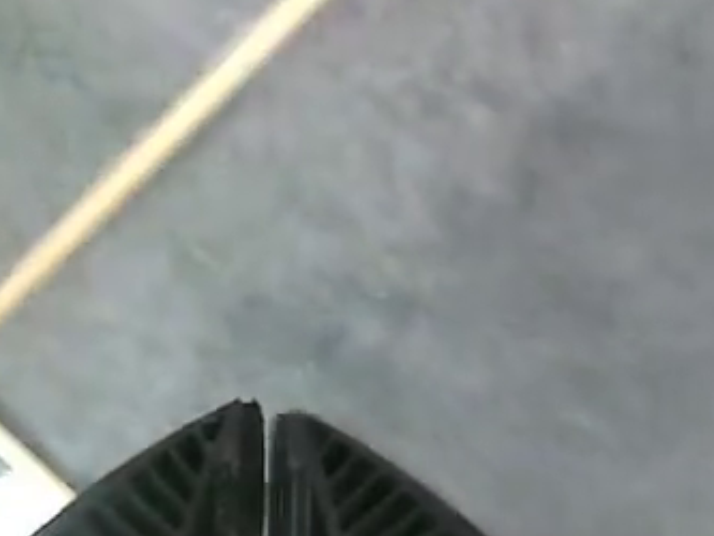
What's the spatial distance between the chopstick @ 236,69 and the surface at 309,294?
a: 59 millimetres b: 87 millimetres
a
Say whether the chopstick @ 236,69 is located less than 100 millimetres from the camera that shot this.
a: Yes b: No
b
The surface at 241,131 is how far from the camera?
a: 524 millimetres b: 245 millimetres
b
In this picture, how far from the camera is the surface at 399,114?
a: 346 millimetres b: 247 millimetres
b
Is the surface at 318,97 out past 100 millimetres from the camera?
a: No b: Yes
b
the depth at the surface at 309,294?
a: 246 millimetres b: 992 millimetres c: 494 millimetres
a
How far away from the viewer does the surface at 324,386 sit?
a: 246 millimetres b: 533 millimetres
a
